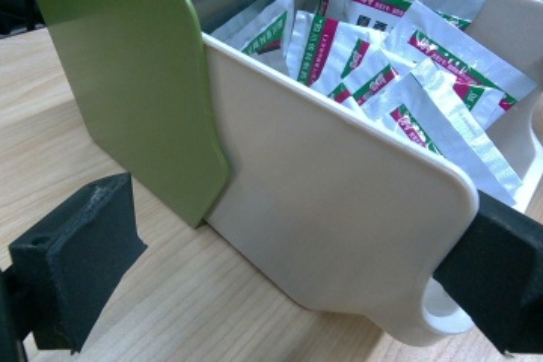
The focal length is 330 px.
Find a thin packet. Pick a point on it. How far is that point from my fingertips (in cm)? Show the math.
Where the fingertips would meet: at (272, 202), depth ≈ 11.4 cm
Thin packet: at (423, 38), depth ≈ 15.9 cm
Forward = object depth - fingertip depth = 15.9 - 11.4 = 4.5 cm
Right of the fingertips ≈ 7.8 cm
Down from the fingertips ≈ -7.8 cm
Total distance = √(forward² + right² + down²) = √(4.5² + 7.8² + (-7.8)²) = 11.9 cm
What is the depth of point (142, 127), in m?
0.163
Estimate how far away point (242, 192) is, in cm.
13.3
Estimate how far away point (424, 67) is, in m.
0.144
